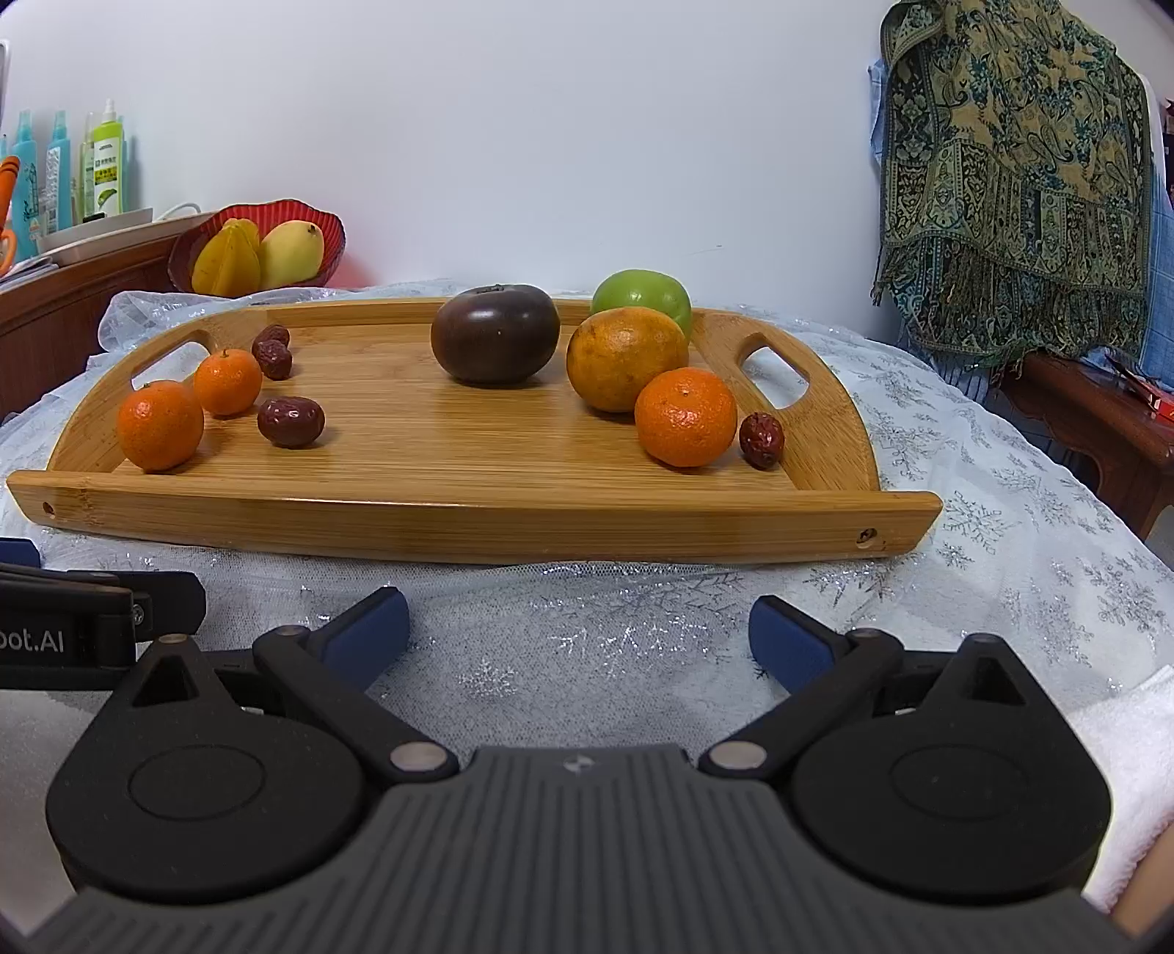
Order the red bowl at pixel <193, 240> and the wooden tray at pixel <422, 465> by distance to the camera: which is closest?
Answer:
wooden tray
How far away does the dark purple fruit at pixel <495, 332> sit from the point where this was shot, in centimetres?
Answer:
25.0
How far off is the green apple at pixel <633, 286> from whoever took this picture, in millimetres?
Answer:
276
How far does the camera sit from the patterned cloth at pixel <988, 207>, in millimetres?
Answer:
489
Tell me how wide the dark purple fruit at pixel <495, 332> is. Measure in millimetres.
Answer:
64
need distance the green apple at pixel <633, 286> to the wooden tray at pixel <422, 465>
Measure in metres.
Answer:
0.149
